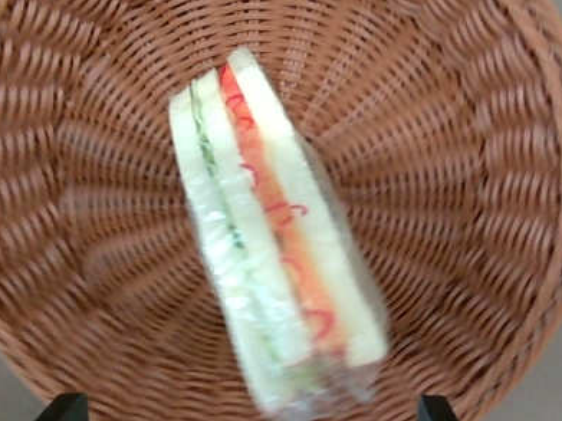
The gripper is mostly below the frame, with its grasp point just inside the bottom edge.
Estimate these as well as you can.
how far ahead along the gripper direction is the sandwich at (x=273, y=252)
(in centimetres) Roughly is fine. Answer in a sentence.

The approach-axis offset between the TCP and the sandwich at (x=273, y=252) is 5 cm.

